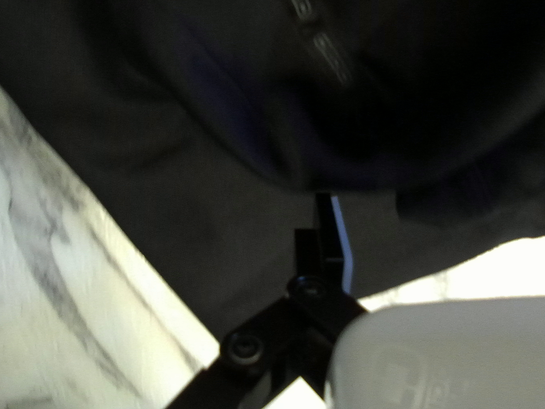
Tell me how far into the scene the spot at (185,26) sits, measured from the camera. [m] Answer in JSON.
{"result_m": 0.155}
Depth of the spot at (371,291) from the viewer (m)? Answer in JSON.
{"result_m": 0.213}
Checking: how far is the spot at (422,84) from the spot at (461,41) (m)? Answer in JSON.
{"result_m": 0.021}
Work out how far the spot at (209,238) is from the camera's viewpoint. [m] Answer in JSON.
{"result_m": 0.203}
